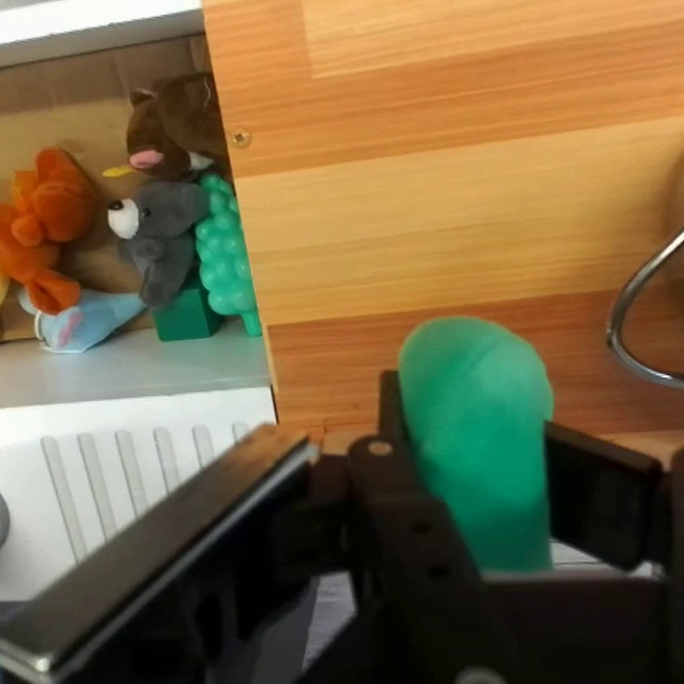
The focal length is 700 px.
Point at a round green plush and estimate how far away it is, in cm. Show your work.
Pixel: (225, 274)
Edges: (207, 175), (233, 314)
Size in the image = sqrt((233 - 207)^2 + (314 - 175)^2) = 141 px
Physical size ≈ 7.4 cm
Distance = focal length * physical size / size in the image = 700 * 7.4 / 141 = 36.7 cm
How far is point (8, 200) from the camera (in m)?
0.385
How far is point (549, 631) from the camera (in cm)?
8.6
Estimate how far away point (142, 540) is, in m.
0.101
